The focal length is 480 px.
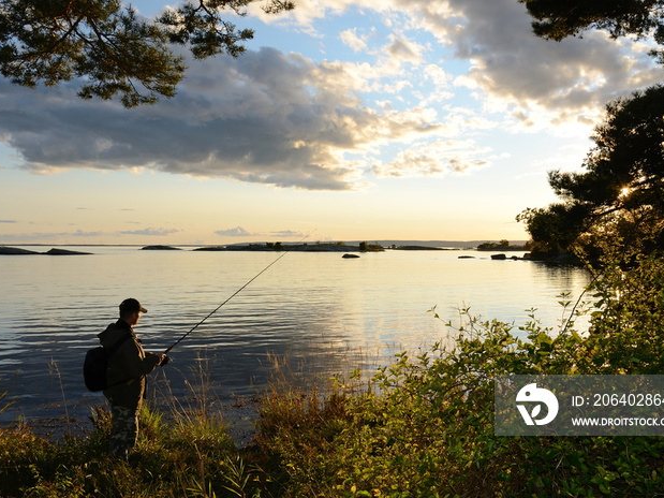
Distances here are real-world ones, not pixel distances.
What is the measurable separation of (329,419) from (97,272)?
2802 inches

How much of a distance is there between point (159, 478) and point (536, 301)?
3694cm

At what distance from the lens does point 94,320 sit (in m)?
28.1

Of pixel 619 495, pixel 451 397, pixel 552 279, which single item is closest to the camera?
pixel 619 495

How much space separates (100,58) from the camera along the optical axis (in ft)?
40.0

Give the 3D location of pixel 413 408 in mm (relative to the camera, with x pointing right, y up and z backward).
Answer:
(750, -1469, -4390)

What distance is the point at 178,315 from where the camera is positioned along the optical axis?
30.2 metres

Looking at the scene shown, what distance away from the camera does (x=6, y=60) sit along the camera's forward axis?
34.9 feet

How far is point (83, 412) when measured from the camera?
1217 cm

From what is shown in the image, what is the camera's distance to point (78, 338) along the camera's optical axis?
22.9m

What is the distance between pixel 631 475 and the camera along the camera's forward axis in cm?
332

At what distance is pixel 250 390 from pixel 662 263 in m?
11.4

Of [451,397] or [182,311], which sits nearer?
[451,397]

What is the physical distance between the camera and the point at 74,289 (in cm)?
4625

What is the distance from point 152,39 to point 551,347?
39.3ft

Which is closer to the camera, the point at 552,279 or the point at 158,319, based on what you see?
the point at 158,319

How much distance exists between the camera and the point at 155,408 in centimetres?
1196

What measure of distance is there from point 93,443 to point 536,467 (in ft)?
23.4

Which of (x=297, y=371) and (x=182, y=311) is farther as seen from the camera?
(x=182, y=311)

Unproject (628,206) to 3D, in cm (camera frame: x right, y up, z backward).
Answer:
(824, 118, -1336)

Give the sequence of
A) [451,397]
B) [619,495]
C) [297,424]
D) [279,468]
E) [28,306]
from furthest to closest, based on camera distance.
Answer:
[28,306] → [297,424] → [279,468] → [451,397] → [619,495]

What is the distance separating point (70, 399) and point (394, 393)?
1244cm

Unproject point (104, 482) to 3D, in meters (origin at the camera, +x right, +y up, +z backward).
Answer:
(-3.24, -3.32, -6.71)
